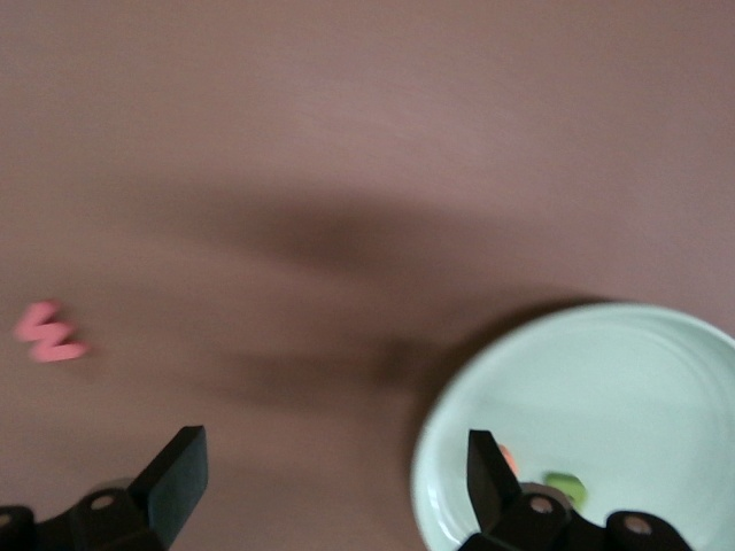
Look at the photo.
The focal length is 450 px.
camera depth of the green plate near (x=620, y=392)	10 inches
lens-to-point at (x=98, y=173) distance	9 inches
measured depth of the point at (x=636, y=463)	10 inches
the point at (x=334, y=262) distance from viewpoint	9 inches
